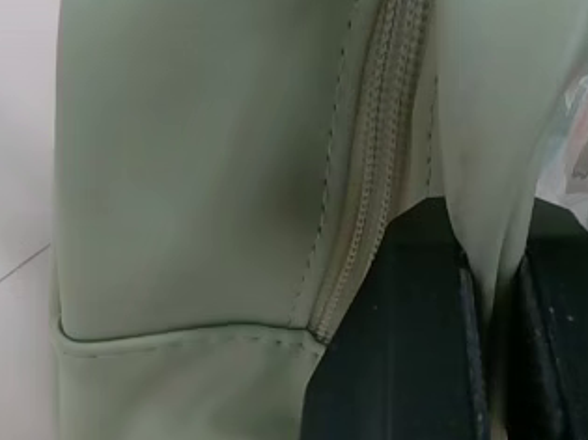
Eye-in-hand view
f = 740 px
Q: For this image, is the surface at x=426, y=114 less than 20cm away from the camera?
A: Yes
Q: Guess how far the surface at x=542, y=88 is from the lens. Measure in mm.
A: 68mm
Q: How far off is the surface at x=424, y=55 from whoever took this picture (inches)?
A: 3.7in
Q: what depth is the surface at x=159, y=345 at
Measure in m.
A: 0.131m
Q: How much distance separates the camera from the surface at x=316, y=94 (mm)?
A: 104mm
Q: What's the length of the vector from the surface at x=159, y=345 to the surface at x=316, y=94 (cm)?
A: 5.4cm
